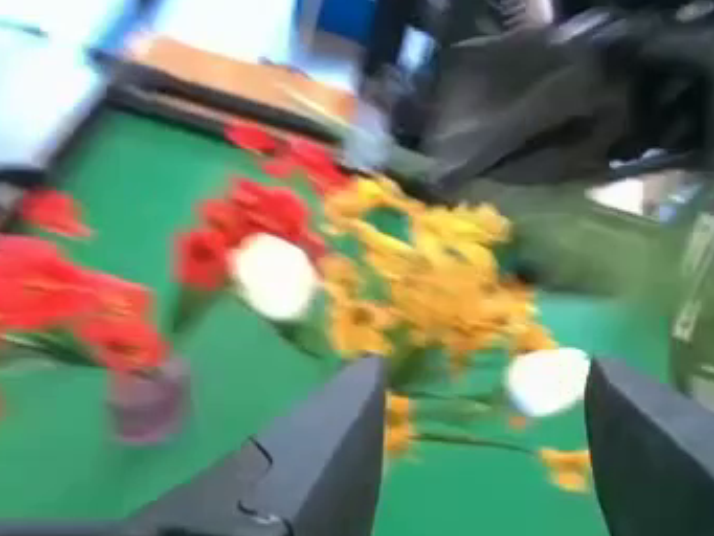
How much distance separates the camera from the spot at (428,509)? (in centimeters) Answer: Estimated at 59.9 centimeters.
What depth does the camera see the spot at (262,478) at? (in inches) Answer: 2.6 inches.
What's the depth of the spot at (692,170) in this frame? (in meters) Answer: I'd say 0.265 meters.
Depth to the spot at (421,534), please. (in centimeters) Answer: Close to 58.3 centimeters.
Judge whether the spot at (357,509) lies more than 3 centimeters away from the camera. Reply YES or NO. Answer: YES
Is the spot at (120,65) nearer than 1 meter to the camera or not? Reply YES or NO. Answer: YES
